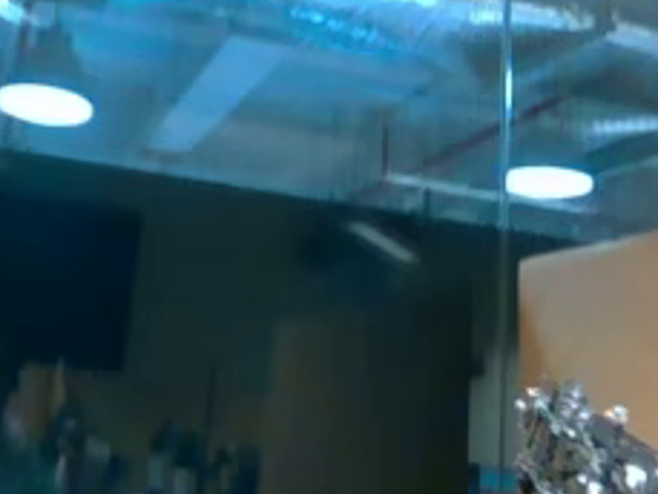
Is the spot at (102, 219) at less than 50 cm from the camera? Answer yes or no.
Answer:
No.
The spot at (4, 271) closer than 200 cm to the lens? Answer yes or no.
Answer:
Yes.
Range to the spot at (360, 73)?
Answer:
128.5 cm.
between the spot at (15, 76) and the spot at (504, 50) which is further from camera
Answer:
The spot at (504, 50).
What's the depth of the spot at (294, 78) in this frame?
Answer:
125.2 cm.
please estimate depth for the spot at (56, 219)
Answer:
109.9 cm.
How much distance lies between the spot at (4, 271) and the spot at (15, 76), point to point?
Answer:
25.2 cm.
